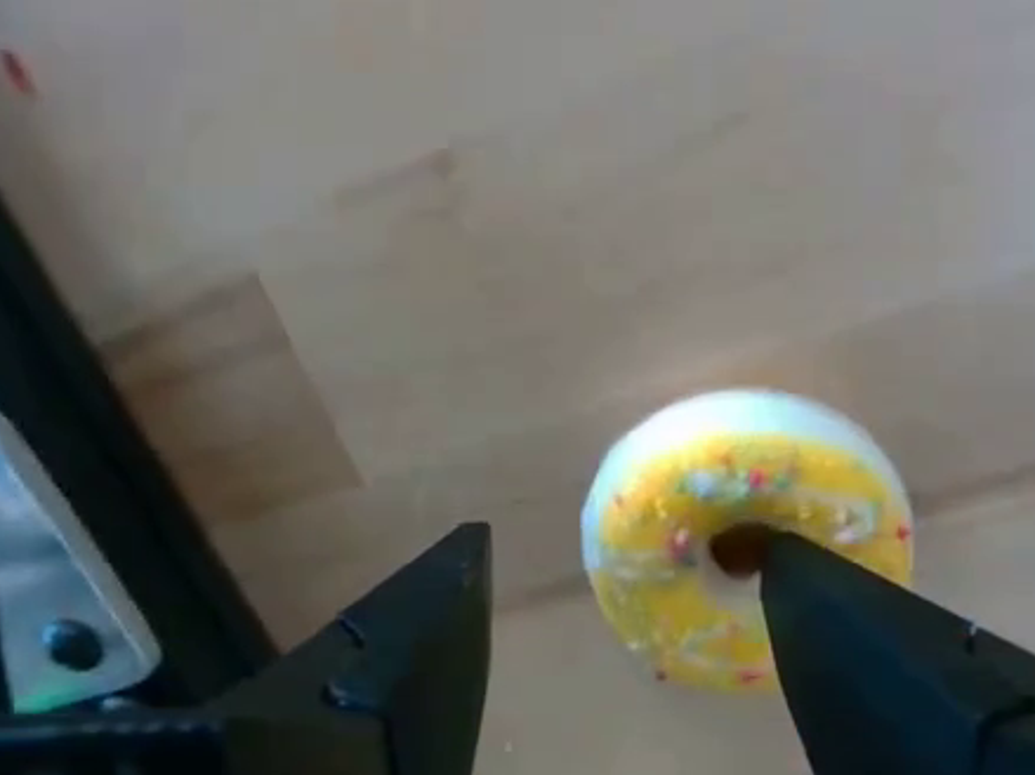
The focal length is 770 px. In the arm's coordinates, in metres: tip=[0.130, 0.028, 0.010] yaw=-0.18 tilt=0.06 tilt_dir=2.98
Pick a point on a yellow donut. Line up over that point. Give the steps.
Yellow donut: at (743, 564)
Spot straight below the gripper: (638, 561)
Offset right in the picture ≈ 0.015 m
Offset up in the picture ≈ 0.000 m
Picture right, in the arm's axes = (cos(yaw), sin(yaw)) = (cos(-0.18), sin(-0.18)) = (0.984, -0.179)
Picture up, in the arm's axes = (-sin(yaw), cos(yaw)) = (0.179, 0.984)
Move = offset right * picture right + offset up * picture up = 0.015 * (0.984, -0.179) + 0.000 * (0.179, 0.984) = (0.015, -0.003) m
Goal = tip + move = (0.130, 0.028) + (0.015, -0.003) = (0.145, 0.025) m
Length of the move = sqrt(0.015^2 + (-0.003)^2) = 0.015 m
Lined up before moving (within 0.02 m)? 0.015 < 0.02, so yes
